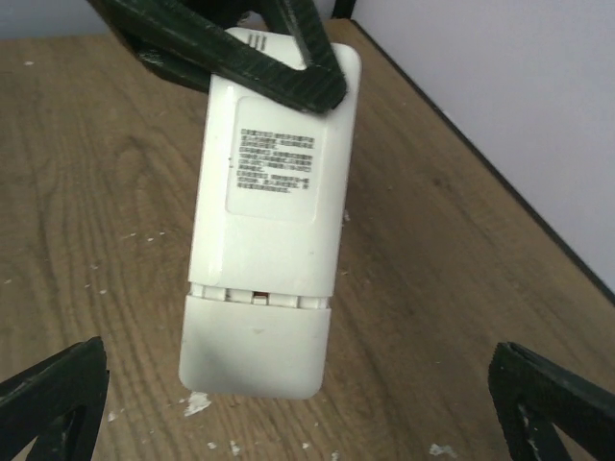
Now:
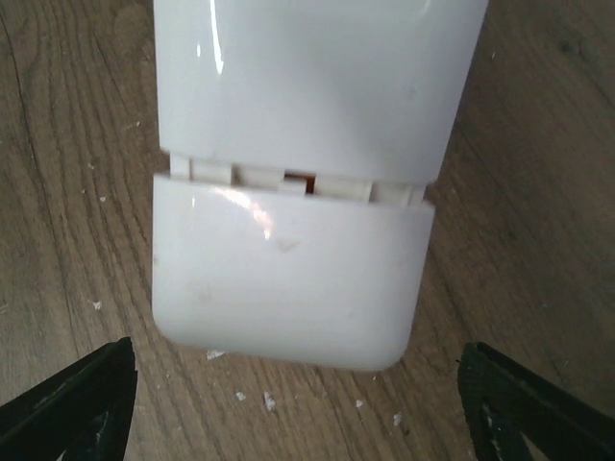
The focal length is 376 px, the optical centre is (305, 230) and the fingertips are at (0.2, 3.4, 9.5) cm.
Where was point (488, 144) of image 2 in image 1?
[390, 248]
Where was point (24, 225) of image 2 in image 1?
[36, 313]
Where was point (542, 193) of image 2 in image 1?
[430, 281]
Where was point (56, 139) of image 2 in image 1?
[66, 247]
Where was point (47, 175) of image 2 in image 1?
[58, 274]
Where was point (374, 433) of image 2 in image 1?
out of view
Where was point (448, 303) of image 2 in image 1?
[368, 363]
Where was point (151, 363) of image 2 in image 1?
[138, 422]
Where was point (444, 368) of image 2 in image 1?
[368, 413]
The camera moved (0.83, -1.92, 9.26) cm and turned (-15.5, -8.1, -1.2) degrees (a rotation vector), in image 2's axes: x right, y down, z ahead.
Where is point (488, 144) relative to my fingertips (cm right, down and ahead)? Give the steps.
In image 1: (390, 248)
Lens distortion: small
With the camera's turn undone = (390, 248) rotated by (15.5, 8.1, 1.2) degrees = (452, 146)
Shift in x = 452 - 488 = -36 px
Pixels from centre = 452 - 305 = 147 px
Depth = (focal length * move right - pixels from centre * move ahead) / shift = (376 * 0.83 - 147 * 9.26) / (-36) = (312.08 - 1361.22) / (-36) = -1049.14 / (-36) = 29.1 cm
Right of the camera = (x - centre x) * depth / focal length = (488 - 305) * 29.1 / 376 = 14.2 cm
Down from the camera = (y - centre y) * depth / focal length = (144 - 230) * 29.1 / 376 = -6.7 cm
Offset = (right, down, depth) - fingertips = (14.2, -6.7, 29.1) - (0.2, 3.4, 9.5) = (14.0, -10.1, 19.6) cm
Would closing now pinch that exact spot? no
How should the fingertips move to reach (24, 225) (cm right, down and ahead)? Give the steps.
In image 1: (36, 313)
Lens distortion: small
With the camera's turn undone = (36, 313) rotated by (15.5, 8.1, 1.2) degrees = (113, 203)
Shift in x = 113 - 24 = 89 px
Pixels from centre = 113 - 305 = -192 px
Depth = (focal length * move right - pixels from centre * move ahead) / shift = (376 * 0.83 - (-192) * 9.26) / 89 = (312.08 - (-1777.92)) / 89 = 2090 / 89 = 23.5 cm
Right of the camera: about -17.8 cm
Down from the camera: about -0.3 cm
Offset = (right, down, depth) - fingertips = (-17.8, -0.3, 23.5) - (0.2, 3.4, 9.5) = (-18.0, -3.7, 14.0) cm
Would closing now pinch that exact spot? no
